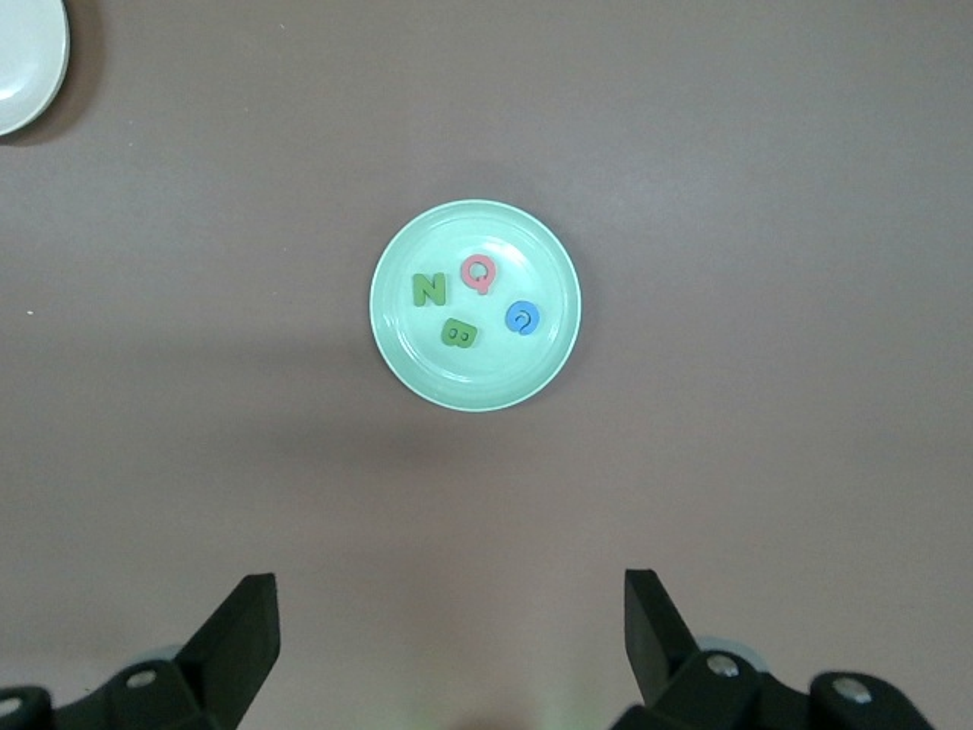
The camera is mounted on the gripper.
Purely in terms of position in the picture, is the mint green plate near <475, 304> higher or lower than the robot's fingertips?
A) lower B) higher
B) higher
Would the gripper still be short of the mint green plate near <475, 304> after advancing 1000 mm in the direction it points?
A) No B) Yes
A) No
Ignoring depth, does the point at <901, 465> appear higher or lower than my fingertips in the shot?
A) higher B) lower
A) higher
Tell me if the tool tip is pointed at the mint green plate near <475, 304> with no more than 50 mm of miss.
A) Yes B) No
B) No
